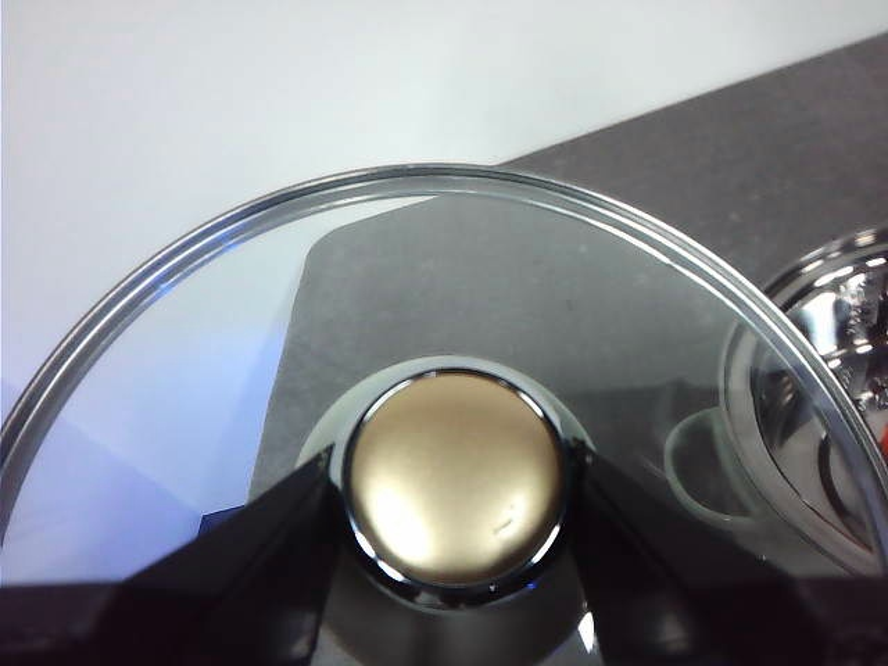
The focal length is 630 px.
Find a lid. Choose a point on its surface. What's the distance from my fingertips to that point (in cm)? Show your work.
Where the fingertips would meet: at (459, 485), depth ≈ 12.3 cm
Lid: at (441, 385), depth ≈ 11.2 cm
Forward = object depth - fingertip depth = 11.2 - 12.3 = -1.1 cm
Right of the fingertips ≈ -0.3 cm
Down from the fingertips ≈ -2.0 cm
Distance = √(forward² + right² + down²) = √((-1.1)² + (-0.3)² + (-2.0)²) = 2.3 cm
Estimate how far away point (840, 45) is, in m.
0.715
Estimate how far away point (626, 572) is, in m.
0.093
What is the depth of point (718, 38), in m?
0.708
